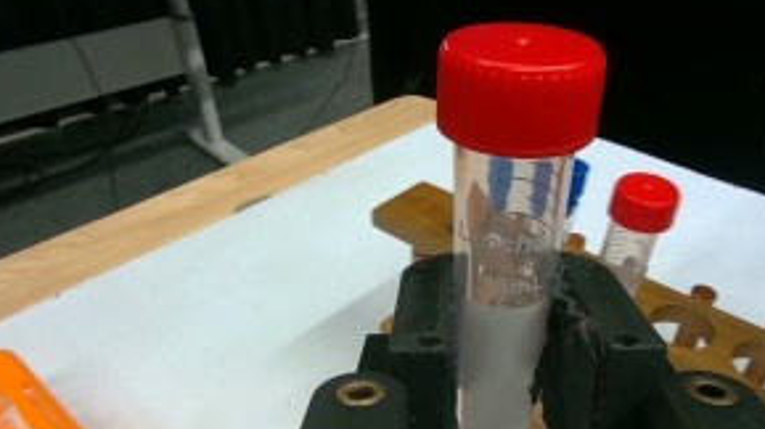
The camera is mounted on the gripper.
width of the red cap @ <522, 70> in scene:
20 mm
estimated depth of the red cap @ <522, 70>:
64 mm
